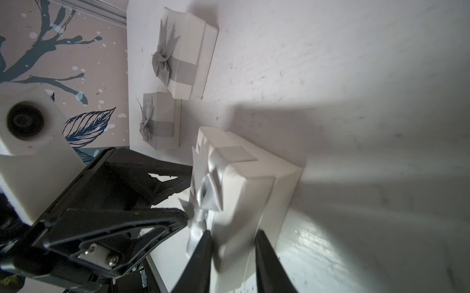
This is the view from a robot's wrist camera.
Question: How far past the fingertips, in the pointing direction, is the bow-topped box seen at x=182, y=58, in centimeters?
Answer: Looks like 12 cm.

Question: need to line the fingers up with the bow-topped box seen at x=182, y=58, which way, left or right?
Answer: Left!

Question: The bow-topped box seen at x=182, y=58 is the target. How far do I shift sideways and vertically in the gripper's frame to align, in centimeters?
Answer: Go 5 cm to the left and 9 cm up.

